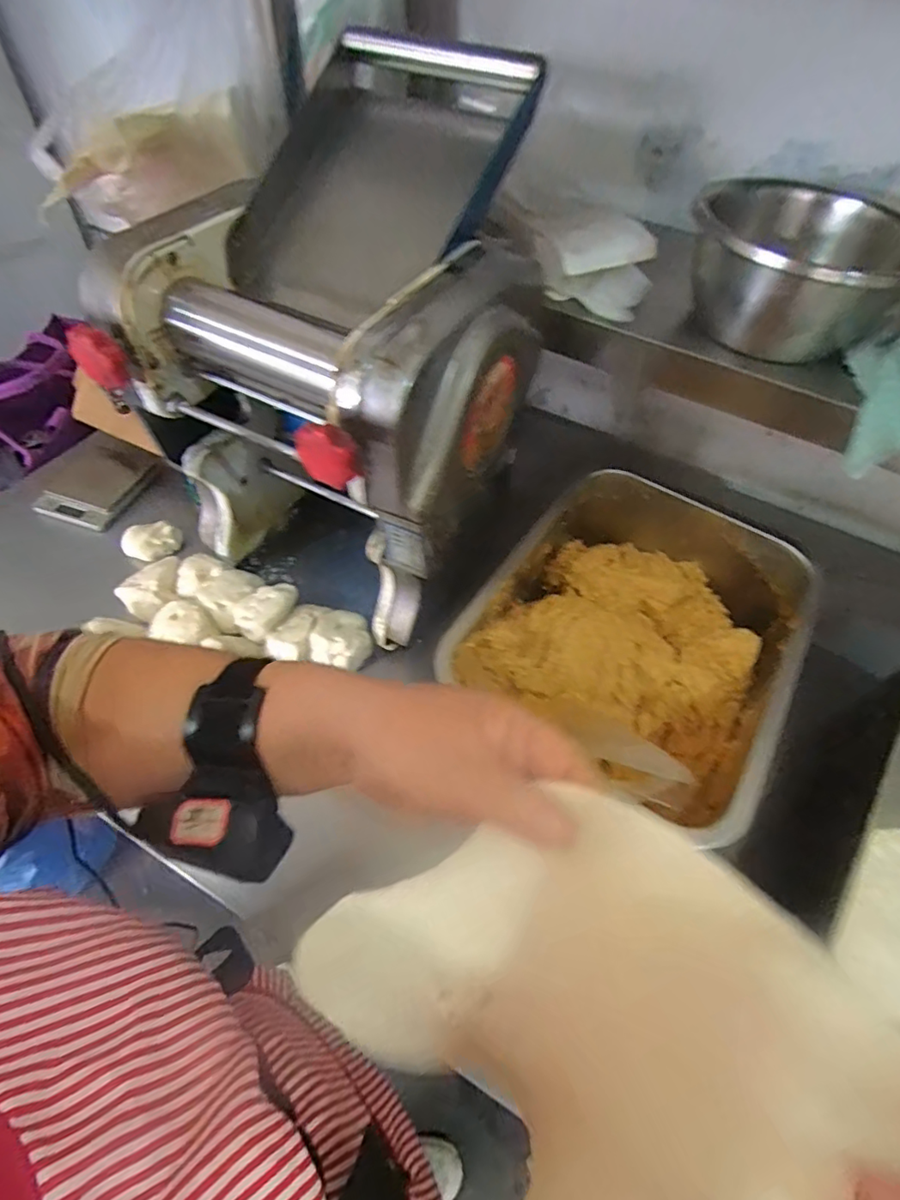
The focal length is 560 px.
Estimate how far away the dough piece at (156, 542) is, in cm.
69.8
